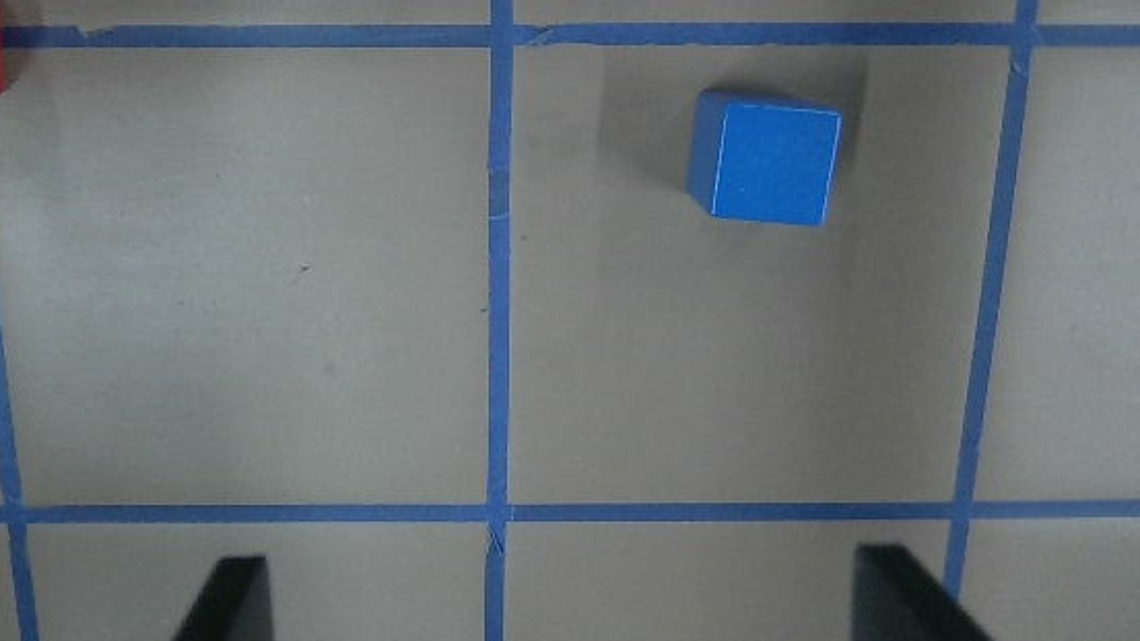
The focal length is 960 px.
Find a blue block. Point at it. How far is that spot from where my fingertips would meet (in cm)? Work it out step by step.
Where the fingertips would meet: at (555, 571), depth ≈ 16.0 cm
Blue block: at (761, 149), depth ≈ 39.8 cm
Forward = object depth - fingertip depth = 39.8 - 16.0 = 23.8 cm
Right of the fingertips ≈ 10.3 cm
Down from the fingertips ≈ -9.0 cm
Distance = √(forward² + right² + down²) = √(23.8² + 10.3² + (-9.0)²) = 27.5 cm
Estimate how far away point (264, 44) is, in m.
0.436
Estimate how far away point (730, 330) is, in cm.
46.8
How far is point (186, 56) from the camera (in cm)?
43.7
